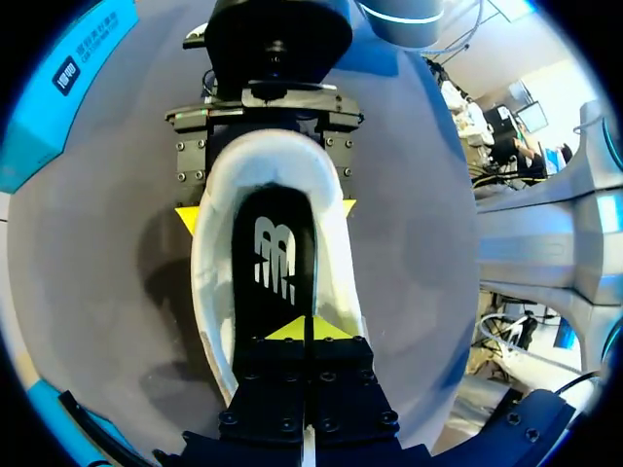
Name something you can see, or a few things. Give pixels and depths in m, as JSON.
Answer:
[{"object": "black insole", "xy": [274, 264], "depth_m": 0.137}]

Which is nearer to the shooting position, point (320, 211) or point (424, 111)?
point (320, 211)

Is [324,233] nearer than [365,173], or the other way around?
[324,233]

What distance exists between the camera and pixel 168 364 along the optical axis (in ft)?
0.46

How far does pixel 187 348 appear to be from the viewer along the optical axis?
5.86 inches

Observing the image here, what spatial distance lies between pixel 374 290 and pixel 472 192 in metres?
0.26

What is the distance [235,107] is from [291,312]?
142 millimetres

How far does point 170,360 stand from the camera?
14.2cm

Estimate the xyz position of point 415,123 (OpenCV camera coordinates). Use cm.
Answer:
(15.2, -16.6, 23.5)

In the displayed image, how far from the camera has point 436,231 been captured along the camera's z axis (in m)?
0.23

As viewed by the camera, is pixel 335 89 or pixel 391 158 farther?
pixel 391 158

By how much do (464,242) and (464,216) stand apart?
41mm

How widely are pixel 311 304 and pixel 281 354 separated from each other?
0.198ft

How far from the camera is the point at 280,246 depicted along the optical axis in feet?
0.45

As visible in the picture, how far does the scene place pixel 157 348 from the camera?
13.9 centimetres

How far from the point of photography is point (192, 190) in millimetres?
108

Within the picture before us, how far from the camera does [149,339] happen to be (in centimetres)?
13.8

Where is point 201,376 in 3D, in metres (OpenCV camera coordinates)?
(-0.107, 0.137, 0.150)
